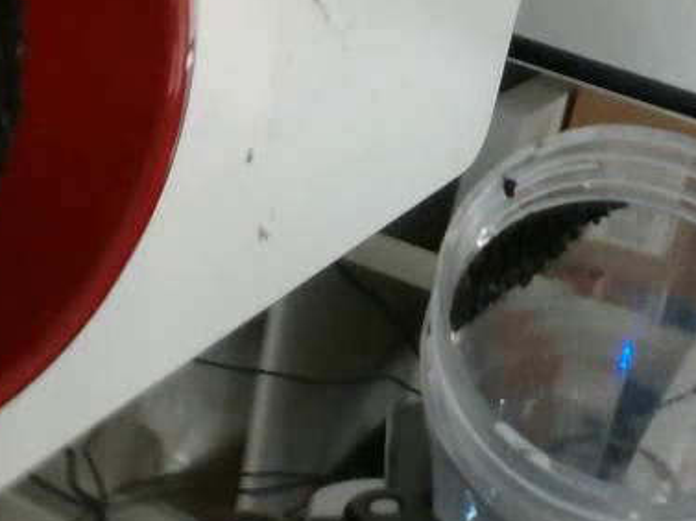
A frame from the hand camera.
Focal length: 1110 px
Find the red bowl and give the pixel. (104, 252)
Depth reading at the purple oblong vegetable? I can't spot any purple oblong vegetable.
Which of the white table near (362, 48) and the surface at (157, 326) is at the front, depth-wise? The surface at (157, 326)
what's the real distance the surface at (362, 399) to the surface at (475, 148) 97.4 centimetres
